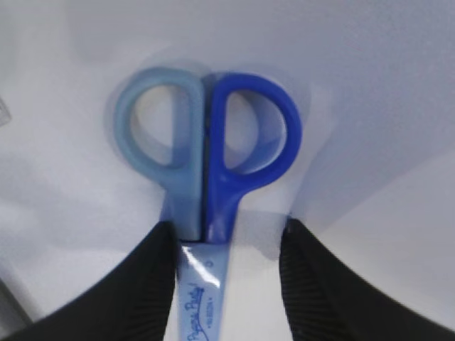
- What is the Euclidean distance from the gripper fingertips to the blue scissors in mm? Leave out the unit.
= 15
